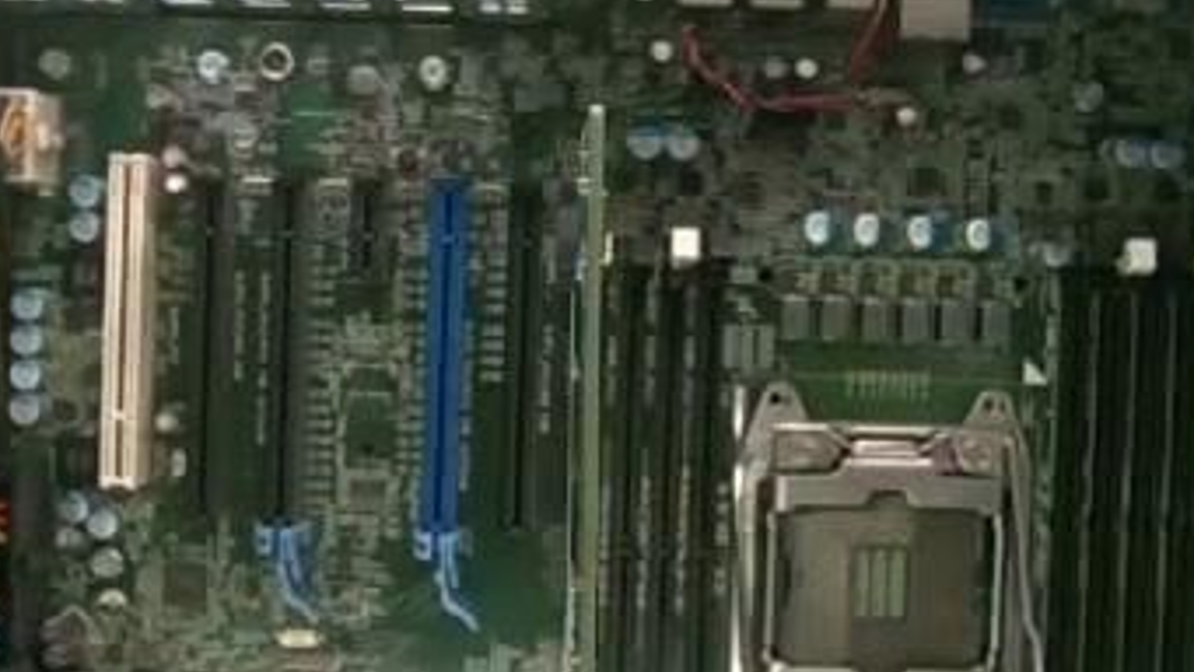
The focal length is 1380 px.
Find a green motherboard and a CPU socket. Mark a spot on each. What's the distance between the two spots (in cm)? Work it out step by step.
Green motherboard: at (348, 572), depth ≈ 36.4 cm
CPU socket: at (884, 614), depth ≈ 35.8 cm
Gap across the image ≈ 14.0 cm
Depth gap = 36.4 − 35.8 = 0.6 cm
Distance = √(gap across the image² + depth gap²) = √(14.0² + 0.6²) = 14.0 cm
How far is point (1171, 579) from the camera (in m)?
0.357
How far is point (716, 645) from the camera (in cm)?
36.1
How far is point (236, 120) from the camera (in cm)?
36.4
